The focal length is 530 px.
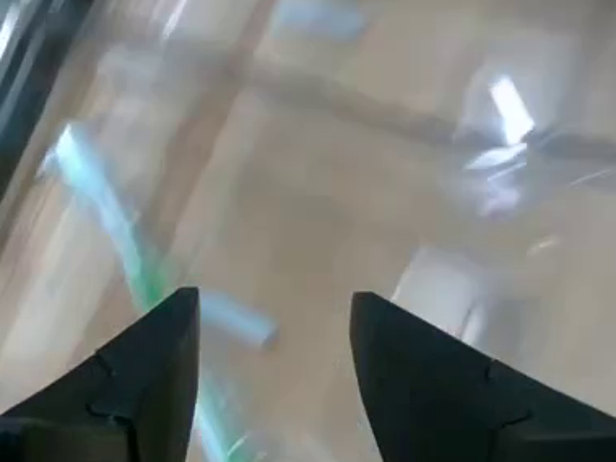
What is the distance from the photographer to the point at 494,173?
0.23 metres

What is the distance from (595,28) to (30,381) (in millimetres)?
289

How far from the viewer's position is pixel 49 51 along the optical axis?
0.825ft

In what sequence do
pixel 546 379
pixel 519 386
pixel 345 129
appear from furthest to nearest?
pixel 345 129 > pixel 546 379 > pixel 519 386

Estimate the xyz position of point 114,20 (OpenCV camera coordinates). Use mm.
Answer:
(-98, -107, 255)

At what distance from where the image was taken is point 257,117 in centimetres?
24.1

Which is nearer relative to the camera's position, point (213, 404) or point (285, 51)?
point (213, 404)

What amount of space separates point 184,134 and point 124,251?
61 mm

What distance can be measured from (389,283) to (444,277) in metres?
0.02

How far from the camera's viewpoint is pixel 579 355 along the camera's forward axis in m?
0.21

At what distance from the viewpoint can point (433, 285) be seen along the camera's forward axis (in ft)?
0.73

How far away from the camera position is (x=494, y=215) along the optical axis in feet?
0.74

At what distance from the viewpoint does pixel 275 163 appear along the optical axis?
236 mm

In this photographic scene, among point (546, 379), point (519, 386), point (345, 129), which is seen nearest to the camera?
point (519, 386)

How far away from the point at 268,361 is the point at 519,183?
0.13 meters

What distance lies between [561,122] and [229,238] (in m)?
0.15

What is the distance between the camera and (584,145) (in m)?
0.23

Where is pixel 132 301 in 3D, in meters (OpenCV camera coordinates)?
(-0.079, 0.032, 0.227)

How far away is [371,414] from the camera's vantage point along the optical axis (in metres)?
0.10

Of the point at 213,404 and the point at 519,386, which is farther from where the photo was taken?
the point at 213,404

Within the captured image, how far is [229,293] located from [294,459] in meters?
0.07

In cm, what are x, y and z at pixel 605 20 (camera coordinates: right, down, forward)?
(12.3, -8.8, 24.0)
